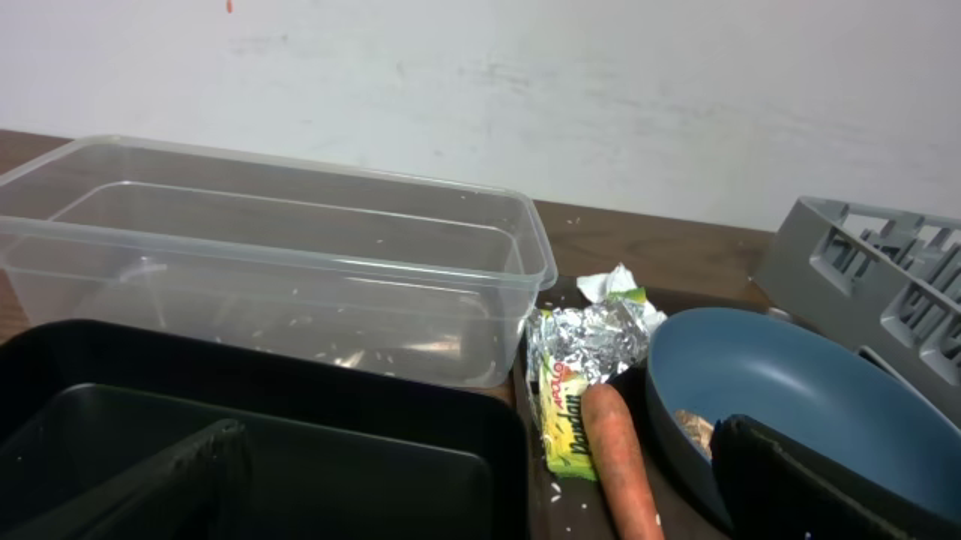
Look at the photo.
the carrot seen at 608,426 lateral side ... right
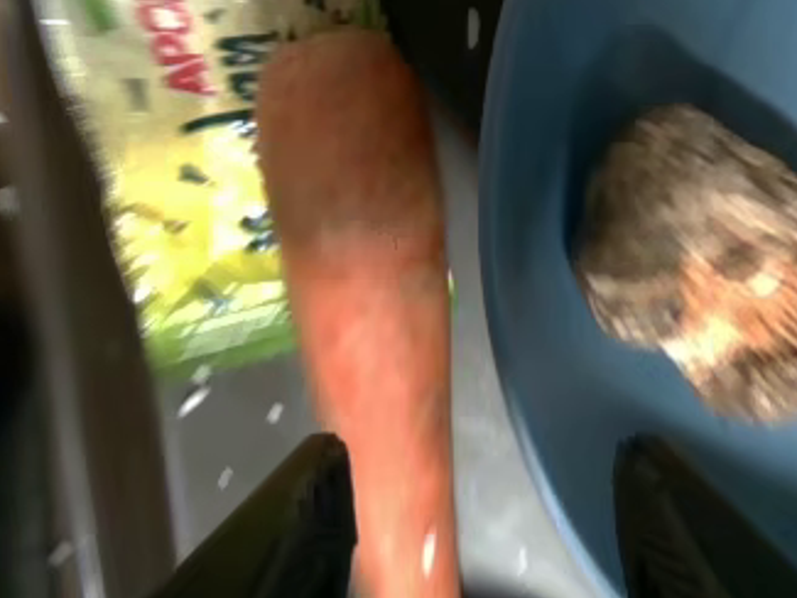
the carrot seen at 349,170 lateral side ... left
